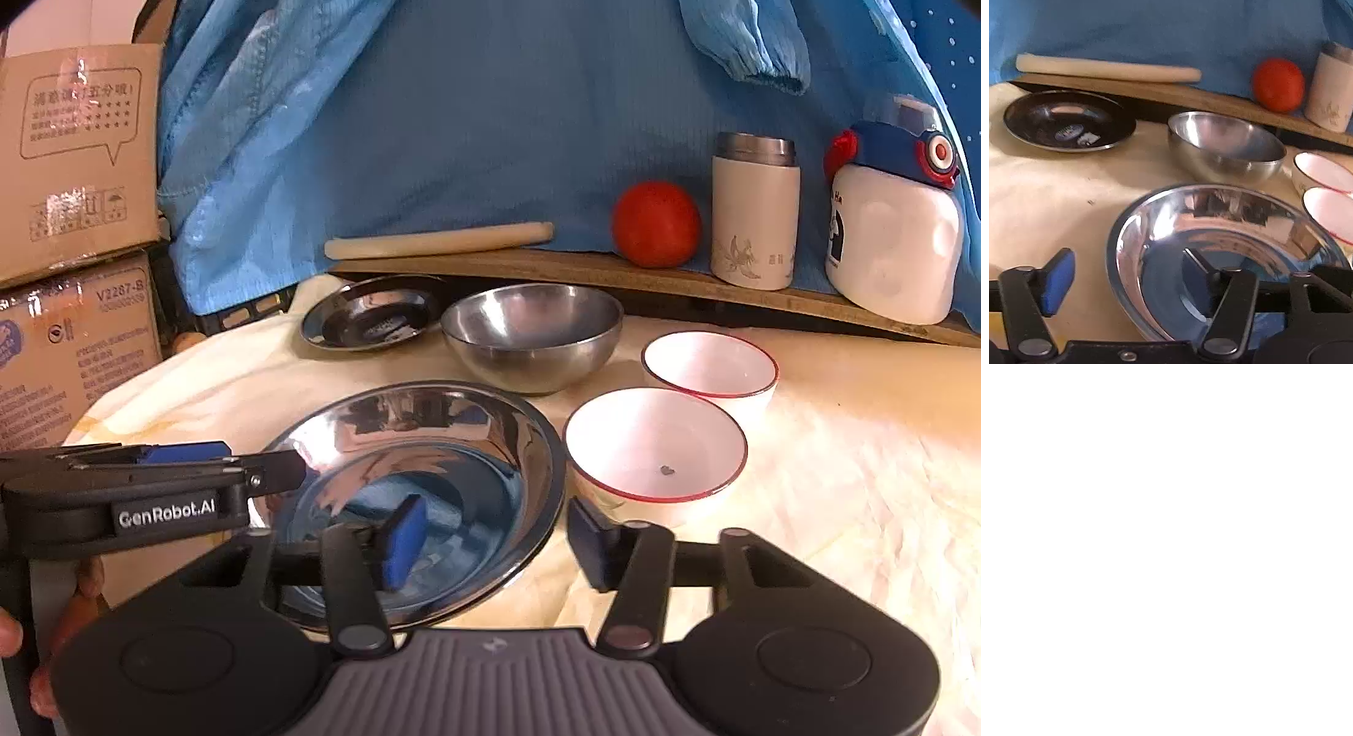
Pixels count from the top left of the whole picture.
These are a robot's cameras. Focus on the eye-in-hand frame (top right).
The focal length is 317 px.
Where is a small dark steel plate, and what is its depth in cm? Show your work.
Pixel: (1069, 120)
Opposite edges: (1003, 117), (1136, 125)
Span in the image = sqrt((1136 - 1003)^2 + (125 - 117)^2) = 133 px
Actual span: about 15.9 cm
Distance from the camera = focal length * actual span / span in the image = 317 * 15.9 / 133 = 37.9 cm
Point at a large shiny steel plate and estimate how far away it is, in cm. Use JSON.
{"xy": [1231, 226], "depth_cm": 22.0}
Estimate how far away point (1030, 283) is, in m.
0.095
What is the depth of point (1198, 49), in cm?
39.9
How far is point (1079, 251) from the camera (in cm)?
21.0
